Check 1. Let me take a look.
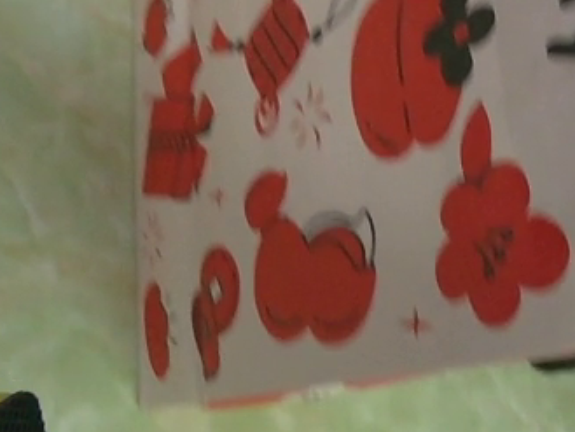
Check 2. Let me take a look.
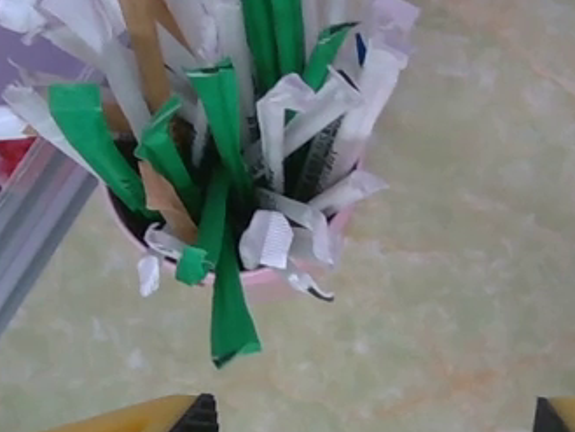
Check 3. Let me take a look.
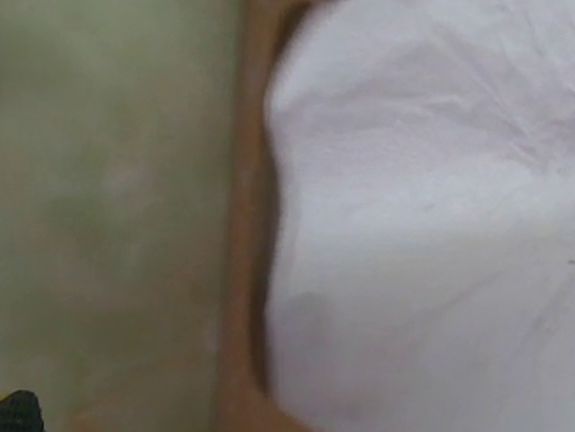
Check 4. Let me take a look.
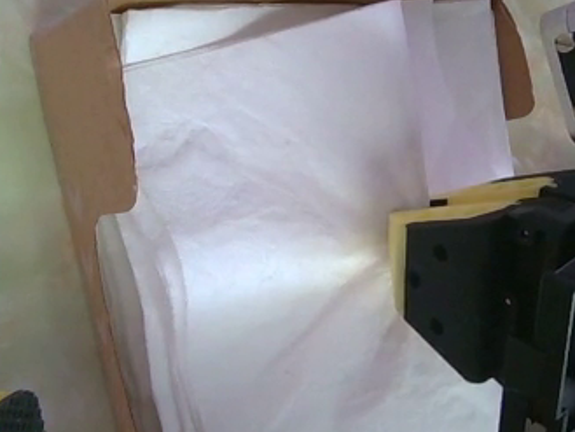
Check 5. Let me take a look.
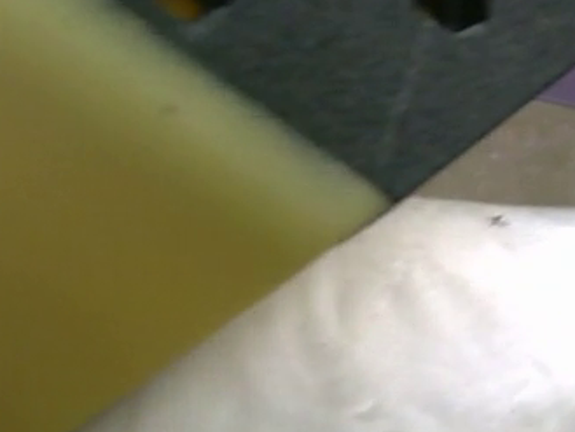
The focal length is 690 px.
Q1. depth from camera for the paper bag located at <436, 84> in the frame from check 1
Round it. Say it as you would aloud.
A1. Nineteen centimetres

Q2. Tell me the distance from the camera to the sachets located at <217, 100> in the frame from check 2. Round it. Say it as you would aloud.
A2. Twenty-one centimetres

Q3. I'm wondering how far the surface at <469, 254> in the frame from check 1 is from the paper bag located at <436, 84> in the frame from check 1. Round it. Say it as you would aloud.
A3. Five centimetres

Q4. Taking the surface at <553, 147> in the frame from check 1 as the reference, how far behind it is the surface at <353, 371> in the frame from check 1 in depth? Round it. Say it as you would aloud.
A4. Six centimetres

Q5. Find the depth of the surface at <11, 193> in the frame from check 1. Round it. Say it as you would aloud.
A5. Thirty-one centimetres

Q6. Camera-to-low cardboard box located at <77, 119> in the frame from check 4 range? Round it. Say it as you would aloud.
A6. Twenty-two centimetres

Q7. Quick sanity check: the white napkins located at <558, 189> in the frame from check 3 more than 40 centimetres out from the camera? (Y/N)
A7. N

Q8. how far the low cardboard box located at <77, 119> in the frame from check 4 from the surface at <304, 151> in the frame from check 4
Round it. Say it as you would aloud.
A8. Eight centimetres

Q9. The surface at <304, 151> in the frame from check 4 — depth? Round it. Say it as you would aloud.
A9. Twenty-five centimetres

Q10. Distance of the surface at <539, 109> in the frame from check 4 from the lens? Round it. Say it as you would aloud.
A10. Forty-two centimetres

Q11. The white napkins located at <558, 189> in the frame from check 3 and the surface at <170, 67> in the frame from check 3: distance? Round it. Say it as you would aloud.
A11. Ten centimetres

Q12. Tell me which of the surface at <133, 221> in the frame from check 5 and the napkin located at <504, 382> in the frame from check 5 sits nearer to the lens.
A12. The surface at <133, 221> in the frame from check 5

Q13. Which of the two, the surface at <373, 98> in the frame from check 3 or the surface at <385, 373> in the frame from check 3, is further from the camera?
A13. The surface at <385, 373> in the frame from check 3

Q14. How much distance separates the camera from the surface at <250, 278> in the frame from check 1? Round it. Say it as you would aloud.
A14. Twenty-six centimetres

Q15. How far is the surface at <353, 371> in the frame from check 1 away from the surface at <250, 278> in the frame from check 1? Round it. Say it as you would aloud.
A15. Six centimetres

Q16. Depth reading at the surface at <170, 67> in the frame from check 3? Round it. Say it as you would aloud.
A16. Fifteen centimetres

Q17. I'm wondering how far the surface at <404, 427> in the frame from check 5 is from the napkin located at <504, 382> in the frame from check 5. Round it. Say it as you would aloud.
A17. One centimetre

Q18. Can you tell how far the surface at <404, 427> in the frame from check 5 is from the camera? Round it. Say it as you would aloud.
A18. Seven centimetres

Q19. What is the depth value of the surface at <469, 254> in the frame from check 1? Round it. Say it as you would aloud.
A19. Seventeen centimetres

